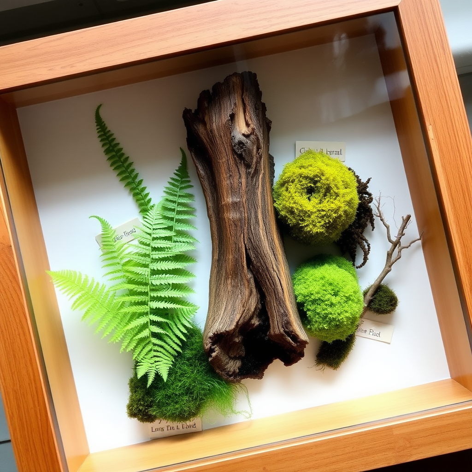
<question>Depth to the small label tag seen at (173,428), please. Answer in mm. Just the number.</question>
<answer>355</answer>
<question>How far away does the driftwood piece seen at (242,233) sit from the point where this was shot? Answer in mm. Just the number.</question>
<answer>328</answer>
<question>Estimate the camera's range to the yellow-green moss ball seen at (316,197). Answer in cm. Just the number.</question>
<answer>33.2</answer>
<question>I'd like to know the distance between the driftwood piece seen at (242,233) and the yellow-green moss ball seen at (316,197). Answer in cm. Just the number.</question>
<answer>5.2</answer>
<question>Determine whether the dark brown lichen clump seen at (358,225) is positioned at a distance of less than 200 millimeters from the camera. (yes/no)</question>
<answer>no</answer>
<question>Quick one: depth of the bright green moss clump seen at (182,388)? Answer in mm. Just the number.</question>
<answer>340</answer>
